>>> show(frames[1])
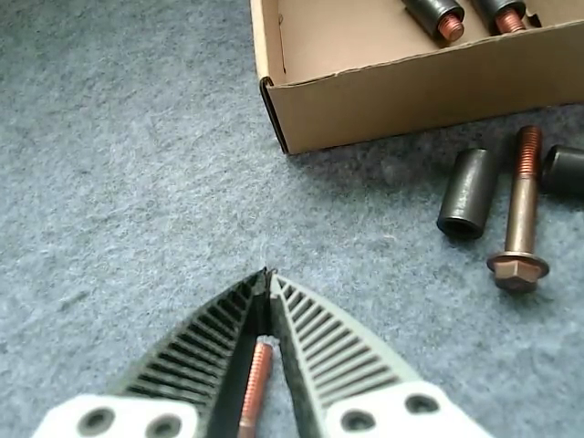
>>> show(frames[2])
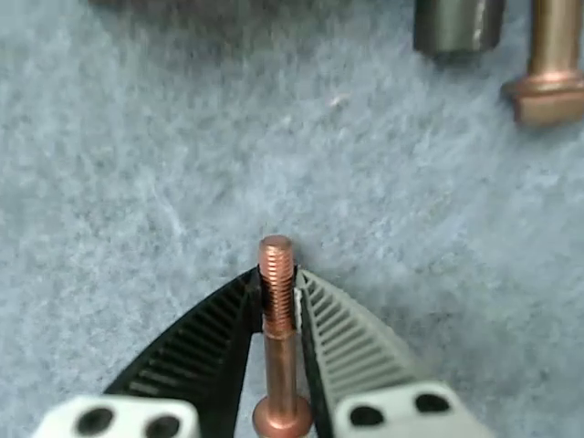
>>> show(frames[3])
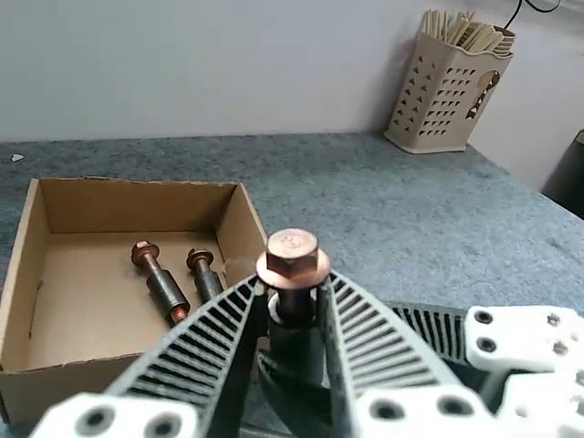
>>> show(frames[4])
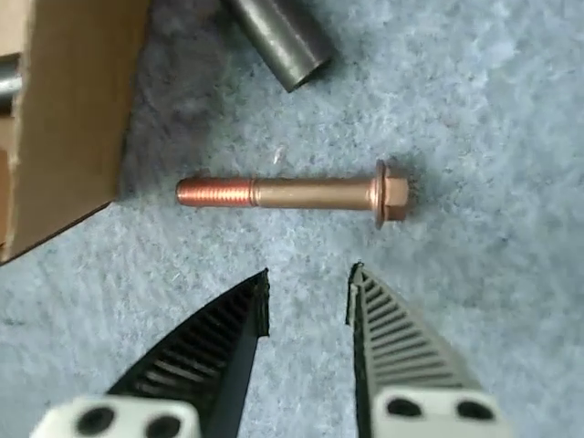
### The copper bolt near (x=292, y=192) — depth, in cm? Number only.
13.1

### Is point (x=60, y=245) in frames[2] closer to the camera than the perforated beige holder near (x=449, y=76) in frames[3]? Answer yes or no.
yes

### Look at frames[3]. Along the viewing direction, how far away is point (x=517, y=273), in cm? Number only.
44.1

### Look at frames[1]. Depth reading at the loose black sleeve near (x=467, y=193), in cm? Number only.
16.3

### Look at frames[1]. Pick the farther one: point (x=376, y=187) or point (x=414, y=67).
point (x=376, y=187)

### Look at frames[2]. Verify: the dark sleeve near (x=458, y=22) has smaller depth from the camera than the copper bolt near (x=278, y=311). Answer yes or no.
yes

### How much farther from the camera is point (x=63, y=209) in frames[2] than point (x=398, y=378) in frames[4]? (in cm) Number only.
3.4

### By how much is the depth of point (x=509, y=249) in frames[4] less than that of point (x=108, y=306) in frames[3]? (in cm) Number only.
14.8

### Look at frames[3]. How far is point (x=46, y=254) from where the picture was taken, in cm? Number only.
30.2

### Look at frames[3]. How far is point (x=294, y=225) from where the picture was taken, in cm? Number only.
41.0

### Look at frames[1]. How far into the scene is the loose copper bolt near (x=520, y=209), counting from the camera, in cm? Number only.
16.3

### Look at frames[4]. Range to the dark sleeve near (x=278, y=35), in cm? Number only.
10.8

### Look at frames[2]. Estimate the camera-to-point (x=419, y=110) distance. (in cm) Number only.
10.7

